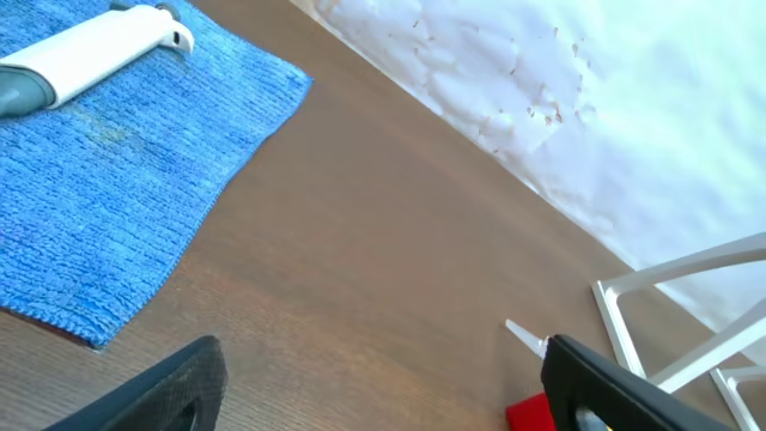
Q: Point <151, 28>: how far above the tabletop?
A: About 25mm.
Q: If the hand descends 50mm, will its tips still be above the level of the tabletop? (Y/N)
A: Y.
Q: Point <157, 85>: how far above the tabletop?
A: About 0mm.
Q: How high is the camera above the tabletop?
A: About 199mm.
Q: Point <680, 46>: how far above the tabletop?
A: About 261mm.
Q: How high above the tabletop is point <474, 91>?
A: About 59mm.
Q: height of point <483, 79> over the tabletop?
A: About 79mm.
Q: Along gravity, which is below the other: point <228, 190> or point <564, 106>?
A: Point <228, 190>.
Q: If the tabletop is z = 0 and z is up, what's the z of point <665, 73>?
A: About 231mm.
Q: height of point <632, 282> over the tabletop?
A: About 49mm.
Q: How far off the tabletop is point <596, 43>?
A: About 202mm.
